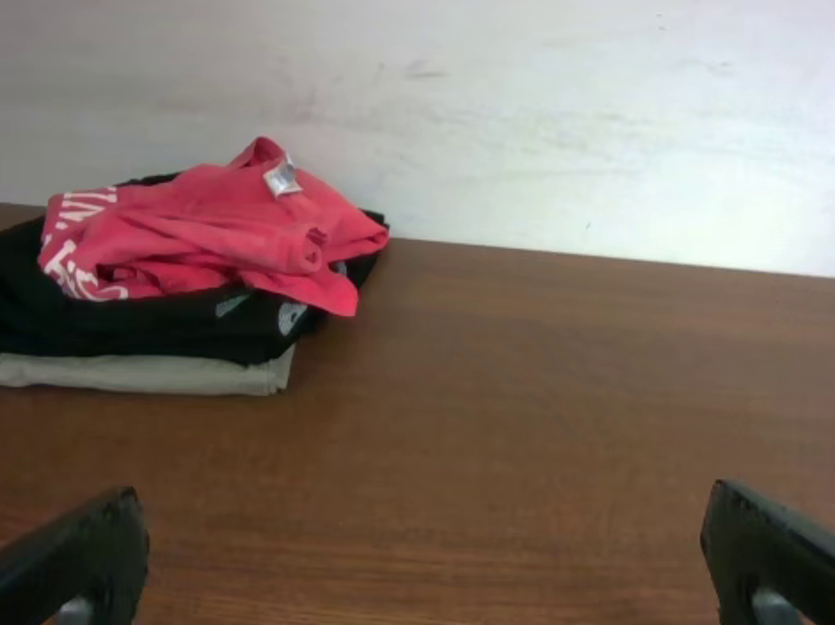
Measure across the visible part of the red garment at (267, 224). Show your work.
Physical size ≈ 27.2 cm
Opposite edges: (48, 211), (386, 232)
Size in the image = √((386 − 48)² + (232 − 211)²) = 339 px
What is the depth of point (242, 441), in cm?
35.0
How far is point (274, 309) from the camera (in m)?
0.373
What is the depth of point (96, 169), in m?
0.622
